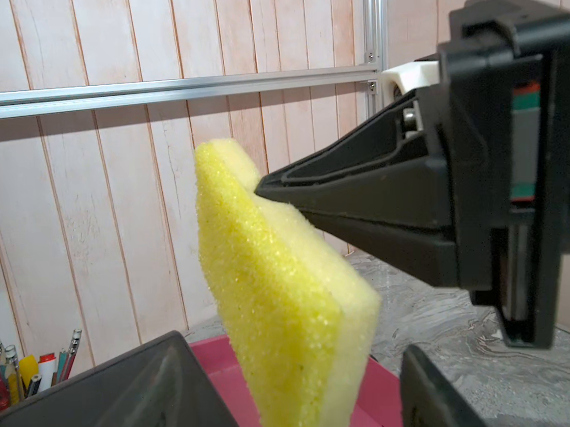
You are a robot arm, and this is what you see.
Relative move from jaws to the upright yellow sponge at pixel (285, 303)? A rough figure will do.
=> left 0 cm, up 1 cm, forward 1 cm
